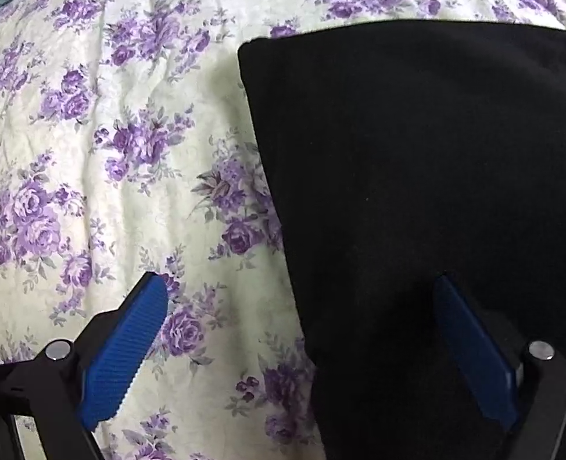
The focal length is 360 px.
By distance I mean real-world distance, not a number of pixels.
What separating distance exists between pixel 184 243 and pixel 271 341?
2.51 inches

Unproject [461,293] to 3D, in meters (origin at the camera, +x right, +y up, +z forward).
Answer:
(0.052, -0.020, 0.095)

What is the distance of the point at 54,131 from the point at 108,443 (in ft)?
0.617

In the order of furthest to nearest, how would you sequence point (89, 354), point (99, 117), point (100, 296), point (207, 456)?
point (99, 117)
point (100, 296)
point (207, 456)
point (89, 354)

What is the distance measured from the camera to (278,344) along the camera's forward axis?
0.501ft

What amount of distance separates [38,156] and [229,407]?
18.5 cm

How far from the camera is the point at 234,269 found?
0.166 metres

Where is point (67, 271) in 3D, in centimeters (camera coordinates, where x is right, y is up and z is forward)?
(-11.6, -2.6, 16.8)

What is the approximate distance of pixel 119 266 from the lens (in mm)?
173

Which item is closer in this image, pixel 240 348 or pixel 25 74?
pixel 240 348

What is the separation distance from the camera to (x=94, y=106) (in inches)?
7.89

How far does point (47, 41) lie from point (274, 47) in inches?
8.10

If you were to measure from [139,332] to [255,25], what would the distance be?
0.199 meters

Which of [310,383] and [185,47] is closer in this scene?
[310,383]

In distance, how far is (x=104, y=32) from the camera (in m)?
0.219

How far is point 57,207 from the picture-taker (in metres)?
0.178

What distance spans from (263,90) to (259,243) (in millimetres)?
77

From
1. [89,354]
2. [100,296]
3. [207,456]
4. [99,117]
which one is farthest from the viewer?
[99,117]

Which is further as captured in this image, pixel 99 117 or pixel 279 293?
pixel 99 117

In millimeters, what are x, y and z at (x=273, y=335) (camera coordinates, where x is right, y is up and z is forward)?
(-4, -47, 154)

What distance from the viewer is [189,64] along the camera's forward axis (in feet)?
0.666

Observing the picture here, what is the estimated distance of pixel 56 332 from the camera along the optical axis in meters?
0.155

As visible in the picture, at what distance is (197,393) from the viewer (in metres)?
0.151
